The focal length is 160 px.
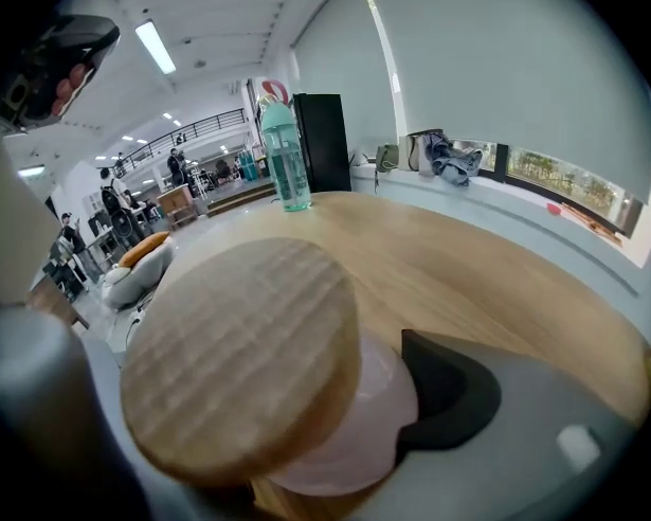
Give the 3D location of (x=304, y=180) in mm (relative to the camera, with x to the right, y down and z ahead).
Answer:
(-50, -188, 345)

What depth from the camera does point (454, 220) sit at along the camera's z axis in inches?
7.91

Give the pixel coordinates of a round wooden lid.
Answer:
(242, 367)

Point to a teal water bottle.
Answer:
(285,156)

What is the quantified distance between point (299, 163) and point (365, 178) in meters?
1.380

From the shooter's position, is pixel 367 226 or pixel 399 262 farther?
pixel 367 226

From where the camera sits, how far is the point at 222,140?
5434 mm

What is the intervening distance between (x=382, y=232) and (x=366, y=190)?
152.7 cm

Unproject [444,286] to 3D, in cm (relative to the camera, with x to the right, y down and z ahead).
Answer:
(10.8, 2.5, 12.5)

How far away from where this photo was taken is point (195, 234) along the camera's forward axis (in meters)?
1.958

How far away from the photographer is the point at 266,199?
2851 mm

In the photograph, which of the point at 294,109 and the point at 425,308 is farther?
the point at 294,109

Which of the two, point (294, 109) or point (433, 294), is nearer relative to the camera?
point (433, 294)

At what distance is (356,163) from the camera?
1.554 meters

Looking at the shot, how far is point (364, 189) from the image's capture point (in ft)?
5.051

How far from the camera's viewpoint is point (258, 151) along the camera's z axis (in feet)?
19.438

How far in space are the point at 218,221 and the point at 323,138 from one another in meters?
2.122

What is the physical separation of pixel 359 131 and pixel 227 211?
2.707 metres

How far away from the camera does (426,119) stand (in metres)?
0.823
